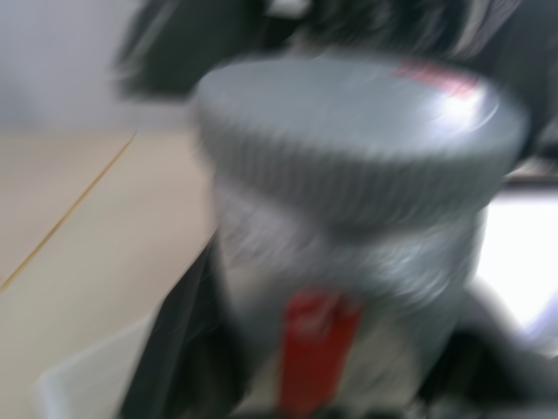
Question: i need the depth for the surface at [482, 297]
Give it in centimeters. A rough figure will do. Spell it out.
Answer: seven centimetres

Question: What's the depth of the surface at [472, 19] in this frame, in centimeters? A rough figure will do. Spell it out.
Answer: nine centimetres

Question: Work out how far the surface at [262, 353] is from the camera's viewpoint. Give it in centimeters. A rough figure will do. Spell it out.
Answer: six centimetres

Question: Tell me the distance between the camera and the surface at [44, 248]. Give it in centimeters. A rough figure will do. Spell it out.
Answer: thirty-three centimetres

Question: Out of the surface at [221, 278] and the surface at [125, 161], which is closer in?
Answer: the surface at [221, 278]

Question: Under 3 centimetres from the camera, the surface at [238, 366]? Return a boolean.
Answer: false

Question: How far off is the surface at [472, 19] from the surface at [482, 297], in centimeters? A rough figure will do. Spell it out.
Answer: seven centimetres

